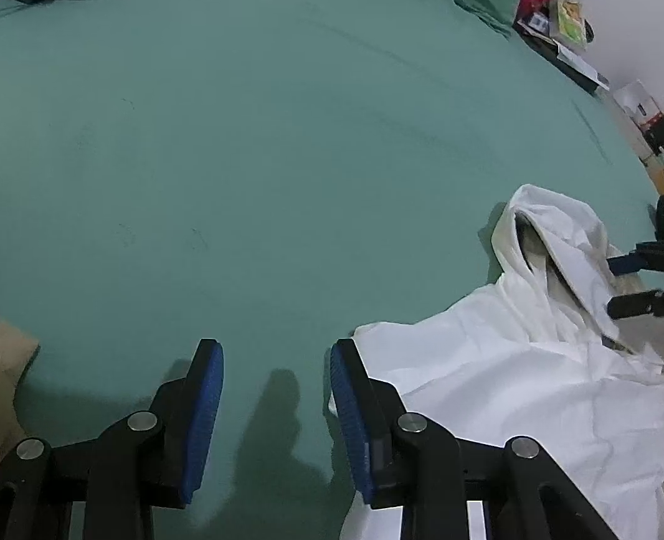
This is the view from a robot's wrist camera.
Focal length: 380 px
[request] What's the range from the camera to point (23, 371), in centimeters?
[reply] 10.4 centimeters.
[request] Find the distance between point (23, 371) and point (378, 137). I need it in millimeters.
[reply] 251 millimeters.
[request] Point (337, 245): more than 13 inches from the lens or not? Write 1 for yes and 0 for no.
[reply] 0
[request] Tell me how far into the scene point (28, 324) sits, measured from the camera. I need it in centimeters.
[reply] 11.2 centimeters.
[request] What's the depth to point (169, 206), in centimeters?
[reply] 16.4 centimeters.
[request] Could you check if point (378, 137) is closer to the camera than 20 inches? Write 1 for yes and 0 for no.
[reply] 1
